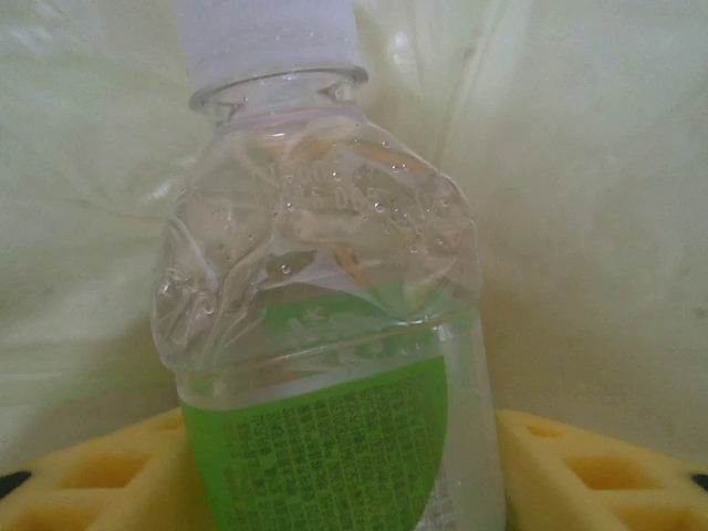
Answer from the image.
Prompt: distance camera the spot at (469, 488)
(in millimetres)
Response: Roughly 71 mm.

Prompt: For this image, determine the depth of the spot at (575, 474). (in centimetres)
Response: Looks like 6.6 cm.

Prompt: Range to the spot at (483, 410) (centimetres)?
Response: About 7.6 cm from the camera.

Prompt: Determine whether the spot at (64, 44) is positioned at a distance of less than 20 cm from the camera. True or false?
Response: True

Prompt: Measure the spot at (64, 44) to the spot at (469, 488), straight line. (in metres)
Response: 0.137 m or so.

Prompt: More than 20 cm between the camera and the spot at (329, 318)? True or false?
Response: False

